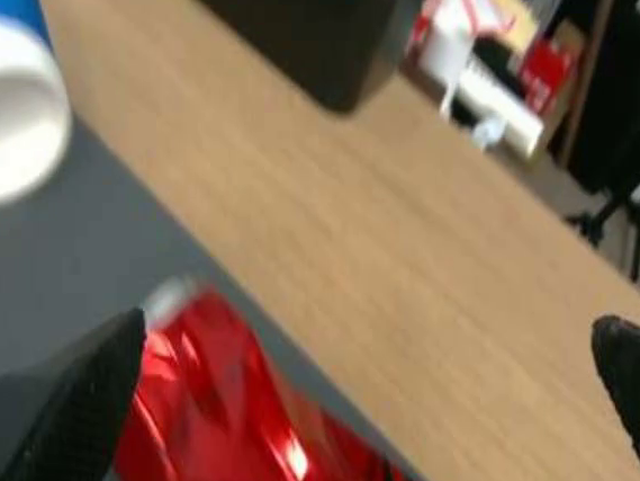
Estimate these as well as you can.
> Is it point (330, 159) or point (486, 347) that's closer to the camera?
point (486, 347)
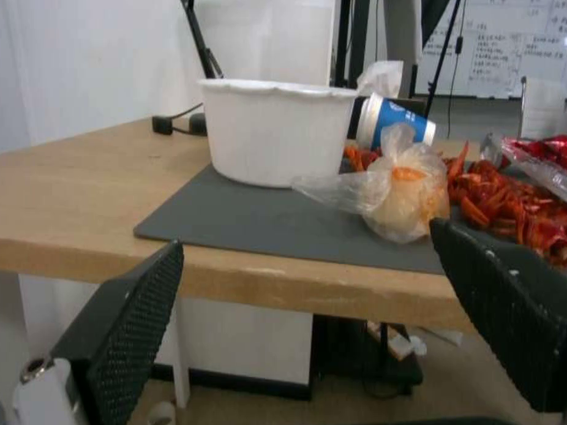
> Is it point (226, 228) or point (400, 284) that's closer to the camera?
point (400, 284)
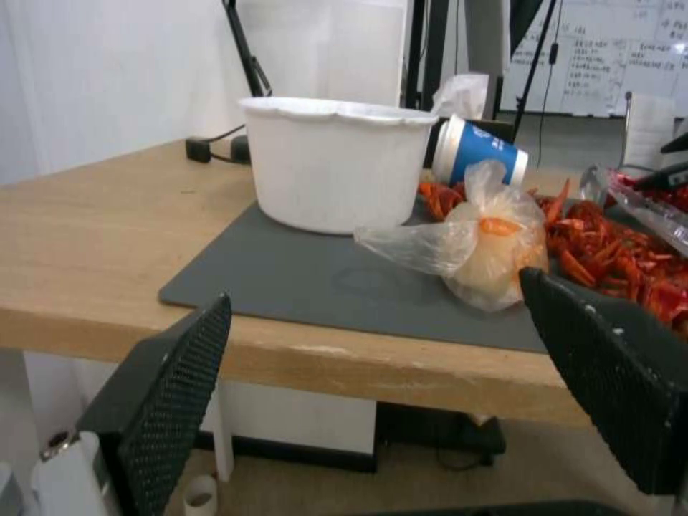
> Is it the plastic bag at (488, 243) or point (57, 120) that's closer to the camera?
the plastic bag at (488, 243)
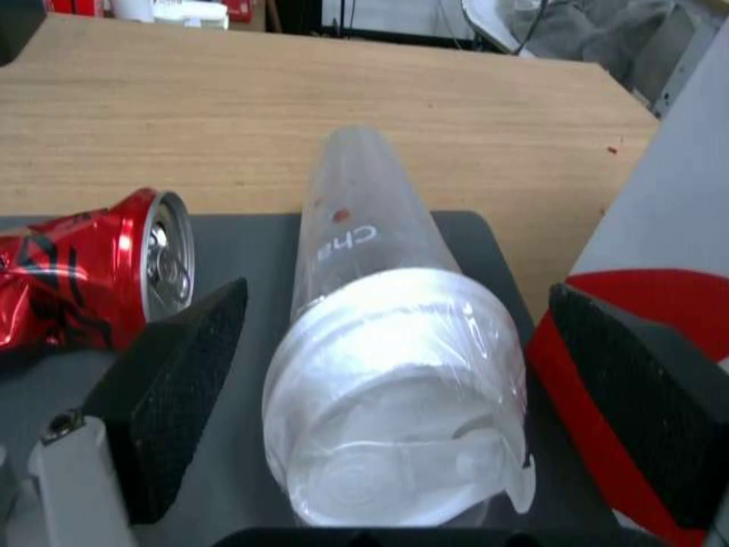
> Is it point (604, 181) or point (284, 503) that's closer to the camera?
point (284, 503)
